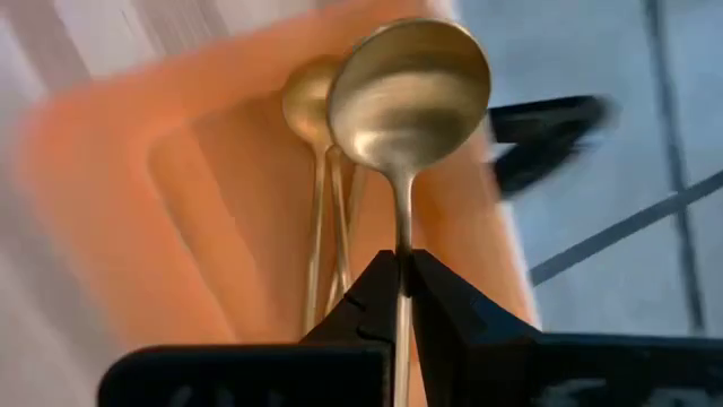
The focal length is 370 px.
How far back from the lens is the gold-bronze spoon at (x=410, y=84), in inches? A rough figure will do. 4 inches.
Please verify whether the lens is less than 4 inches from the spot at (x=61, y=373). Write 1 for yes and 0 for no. 0
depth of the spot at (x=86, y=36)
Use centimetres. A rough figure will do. 15 centimetres.
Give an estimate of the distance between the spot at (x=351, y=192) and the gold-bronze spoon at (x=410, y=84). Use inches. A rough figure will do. 4 inches.
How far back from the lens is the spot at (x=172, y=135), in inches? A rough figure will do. 7 inches.
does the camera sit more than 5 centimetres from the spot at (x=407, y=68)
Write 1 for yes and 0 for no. 1
